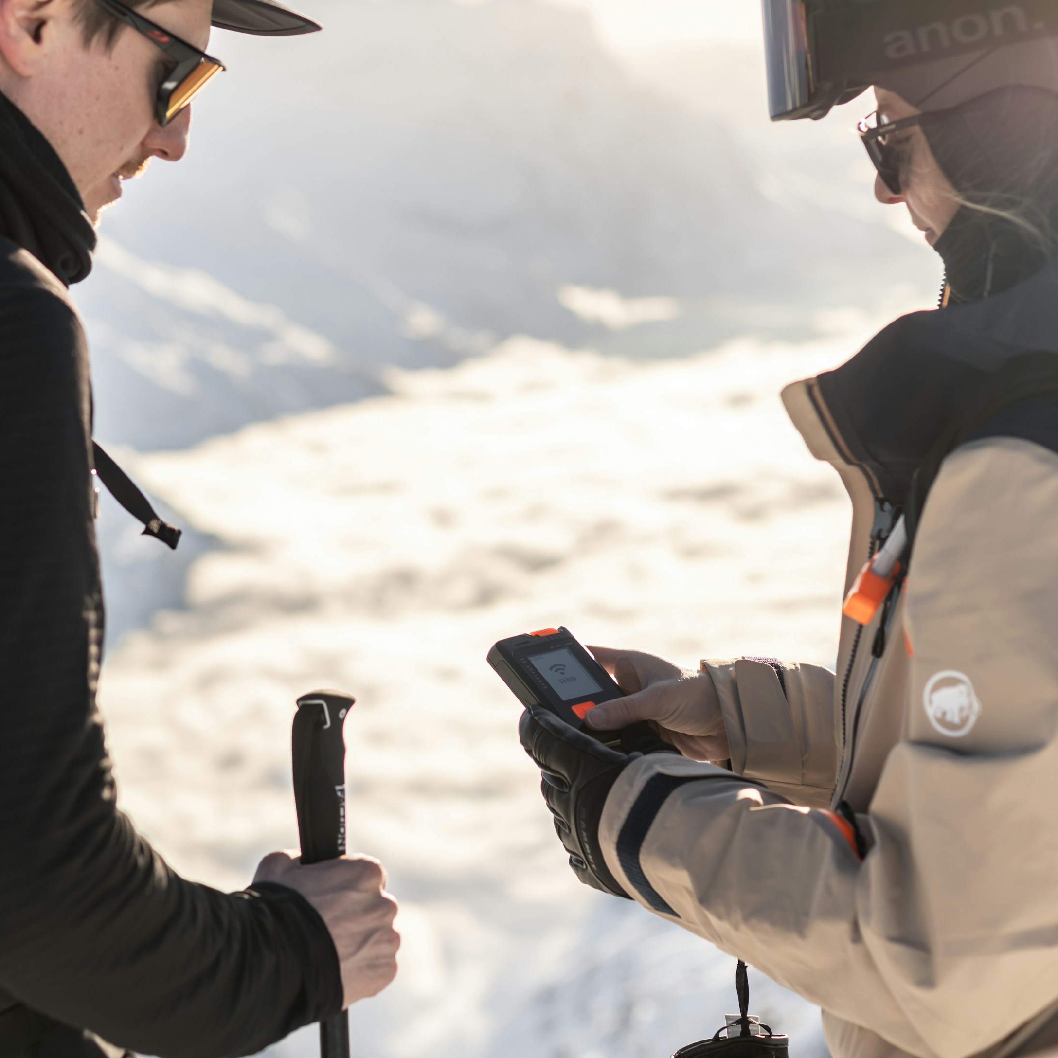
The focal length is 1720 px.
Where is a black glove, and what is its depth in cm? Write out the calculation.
Pixel: (577, 787)
Opposite edges: (545, 708), (603, 891)
Size in the image = sqrt((603 - 545)^2 + (891 - 708)^2) = 192 px
True size ≈ 12.5 cm
Depth = focal length * true size / size in the image = 1720 * 12.5 / 192 = 112.0 cm
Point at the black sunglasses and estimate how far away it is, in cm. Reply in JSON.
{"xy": [176, 52], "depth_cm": 103.2}
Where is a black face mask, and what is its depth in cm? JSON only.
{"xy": [1057, 176], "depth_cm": 100.9}
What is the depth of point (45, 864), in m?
0.857
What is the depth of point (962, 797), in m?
0.867
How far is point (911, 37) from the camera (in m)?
1.070
